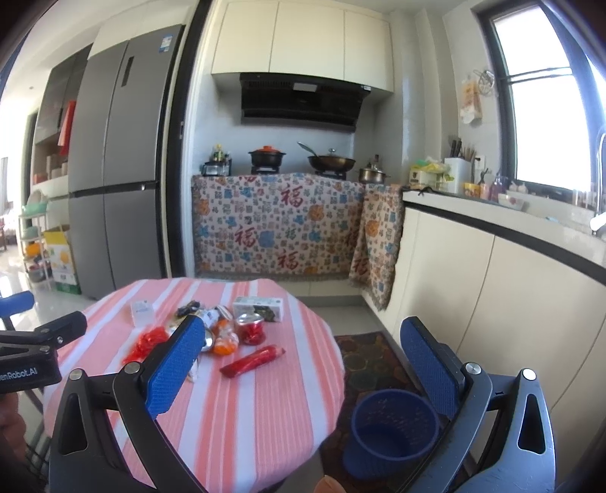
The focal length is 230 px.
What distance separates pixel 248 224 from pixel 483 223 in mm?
1080

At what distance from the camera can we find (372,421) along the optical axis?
0.584 meters

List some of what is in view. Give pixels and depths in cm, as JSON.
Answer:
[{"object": "blue perforated plastic bin", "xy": [394, 429], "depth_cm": 55.3}]

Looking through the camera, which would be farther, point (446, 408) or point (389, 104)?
point (389, 104)

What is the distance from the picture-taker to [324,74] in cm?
121.8

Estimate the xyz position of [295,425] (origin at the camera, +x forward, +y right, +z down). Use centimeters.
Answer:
(27.6, -0.8, 25.4)

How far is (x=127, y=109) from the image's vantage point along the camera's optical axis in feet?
2.999

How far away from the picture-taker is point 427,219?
2.634ft

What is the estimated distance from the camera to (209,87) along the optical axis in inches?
45.93

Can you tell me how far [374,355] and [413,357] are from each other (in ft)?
3.658

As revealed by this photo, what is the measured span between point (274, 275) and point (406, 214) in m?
0.792

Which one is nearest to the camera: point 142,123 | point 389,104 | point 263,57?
point 142,123

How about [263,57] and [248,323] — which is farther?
[263,57]

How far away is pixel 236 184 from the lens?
1165mm

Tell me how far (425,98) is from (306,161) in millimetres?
1037

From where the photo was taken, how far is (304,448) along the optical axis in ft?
0.785

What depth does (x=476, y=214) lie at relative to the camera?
1.767 ft

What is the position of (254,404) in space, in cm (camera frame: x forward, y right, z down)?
(30.8, -7.3, 23.9)
